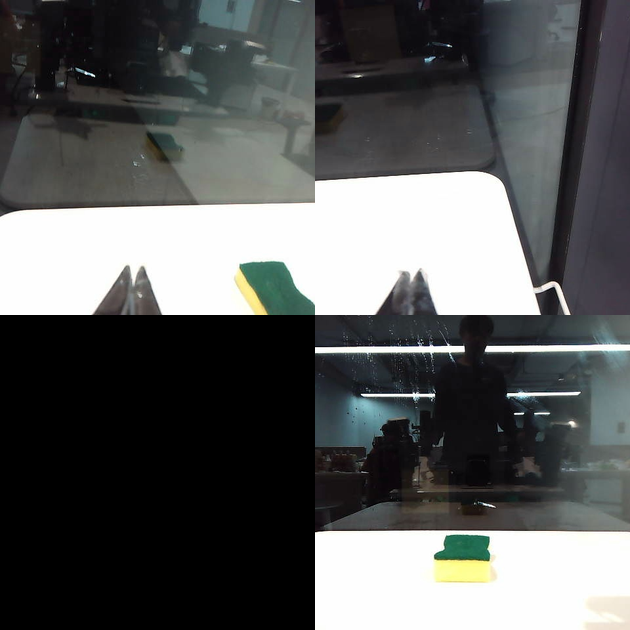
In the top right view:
Is the dark frame post at x=614, y=151 positioned to the left or right of the gripper in this frame? Right.
